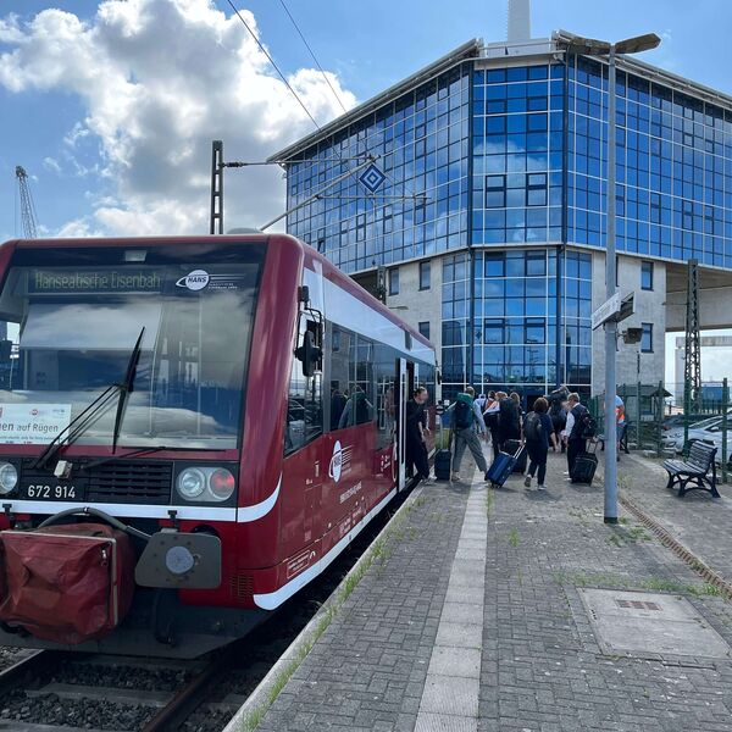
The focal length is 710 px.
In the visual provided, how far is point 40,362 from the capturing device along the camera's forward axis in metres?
5.07

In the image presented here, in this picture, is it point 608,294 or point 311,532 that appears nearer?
point 311,532

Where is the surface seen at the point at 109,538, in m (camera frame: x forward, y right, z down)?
(4.34, -1.57, 1.06)

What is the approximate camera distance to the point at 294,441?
5.12m

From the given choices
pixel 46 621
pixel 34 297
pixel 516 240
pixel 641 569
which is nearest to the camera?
pixel 46 621

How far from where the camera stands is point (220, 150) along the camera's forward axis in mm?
14867

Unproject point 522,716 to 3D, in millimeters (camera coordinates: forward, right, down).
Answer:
(3801, 840, 1879)

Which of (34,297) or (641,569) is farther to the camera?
(641,569)

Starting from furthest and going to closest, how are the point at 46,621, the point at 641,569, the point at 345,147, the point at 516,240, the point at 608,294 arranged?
the point at 345,147 → the point at 516,240 → the point at 608,294 → the point at 641,569 → the point at 46,621

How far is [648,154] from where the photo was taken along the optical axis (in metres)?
42.9

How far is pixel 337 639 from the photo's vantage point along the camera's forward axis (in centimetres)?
486

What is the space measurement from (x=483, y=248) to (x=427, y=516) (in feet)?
107

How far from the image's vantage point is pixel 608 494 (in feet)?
30.6

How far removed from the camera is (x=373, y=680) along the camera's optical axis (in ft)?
13.9

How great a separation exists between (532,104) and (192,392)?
39.1m

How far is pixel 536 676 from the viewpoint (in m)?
4.33

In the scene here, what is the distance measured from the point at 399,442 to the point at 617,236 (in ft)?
110

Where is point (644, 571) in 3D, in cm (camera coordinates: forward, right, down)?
(695, 273, 201)

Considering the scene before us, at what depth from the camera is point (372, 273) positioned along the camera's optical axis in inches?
1879

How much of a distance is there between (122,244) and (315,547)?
277cm

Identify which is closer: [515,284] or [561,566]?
[561,566]

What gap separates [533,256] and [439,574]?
1412 inches

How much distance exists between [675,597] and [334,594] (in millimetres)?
2923
